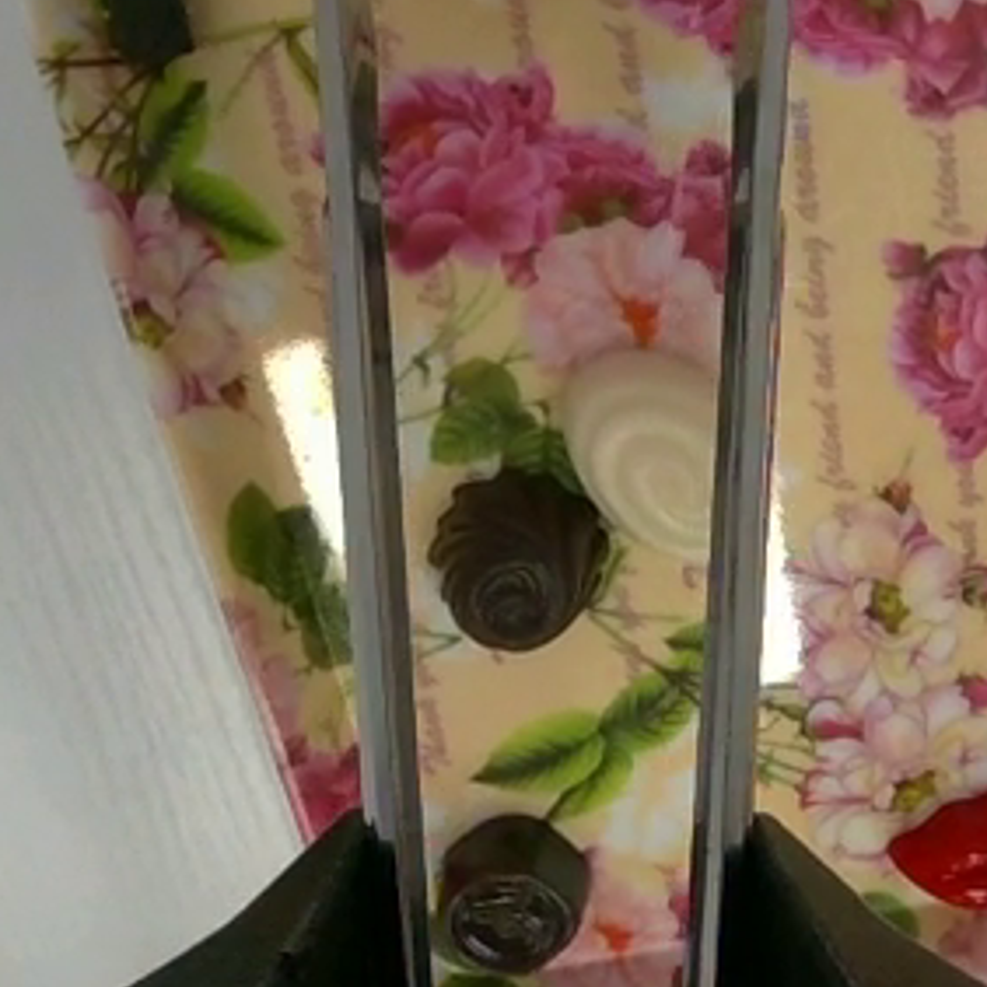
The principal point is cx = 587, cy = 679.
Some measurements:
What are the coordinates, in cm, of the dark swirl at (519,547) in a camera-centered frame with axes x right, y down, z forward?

(-1.1, -2.1, 21.5)

